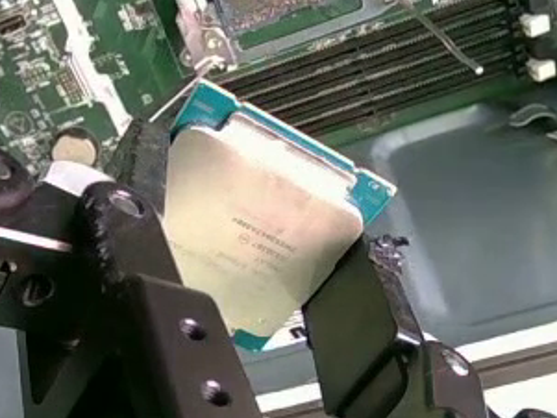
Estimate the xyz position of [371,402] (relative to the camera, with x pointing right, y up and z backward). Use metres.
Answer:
(0.015, -0.033, -0.123)

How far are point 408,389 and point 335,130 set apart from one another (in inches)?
8.98

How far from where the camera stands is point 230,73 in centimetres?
31.9

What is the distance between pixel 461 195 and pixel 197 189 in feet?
0.565

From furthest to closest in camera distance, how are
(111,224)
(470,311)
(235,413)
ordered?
1. (470,311)
2. (111,224)
3. (235,413)

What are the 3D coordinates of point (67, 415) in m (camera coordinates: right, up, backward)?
(-0.028, -0.027, -0.093)

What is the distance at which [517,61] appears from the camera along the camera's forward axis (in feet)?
1.052

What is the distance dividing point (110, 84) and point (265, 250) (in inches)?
7.58

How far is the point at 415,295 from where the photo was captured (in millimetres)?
251

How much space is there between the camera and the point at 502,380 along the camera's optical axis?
8.48 inches

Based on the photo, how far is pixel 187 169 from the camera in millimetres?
142

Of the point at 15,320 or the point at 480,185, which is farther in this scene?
the point at 480,185

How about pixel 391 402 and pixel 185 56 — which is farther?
pixel 185 56

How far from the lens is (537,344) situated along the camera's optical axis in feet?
0.695

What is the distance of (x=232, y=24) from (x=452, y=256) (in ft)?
0.422

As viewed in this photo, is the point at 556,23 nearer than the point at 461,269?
No

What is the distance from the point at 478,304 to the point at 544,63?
0.396ft

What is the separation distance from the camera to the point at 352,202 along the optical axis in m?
0.151

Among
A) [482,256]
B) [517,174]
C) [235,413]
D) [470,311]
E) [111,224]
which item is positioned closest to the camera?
[235,413]

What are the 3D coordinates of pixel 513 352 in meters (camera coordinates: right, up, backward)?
(0.066, -0.041, -0.212)

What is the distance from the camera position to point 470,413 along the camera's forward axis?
108 mm

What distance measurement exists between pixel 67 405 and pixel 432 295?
6.86 inches

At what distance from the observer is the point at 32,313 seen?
0.350 feet
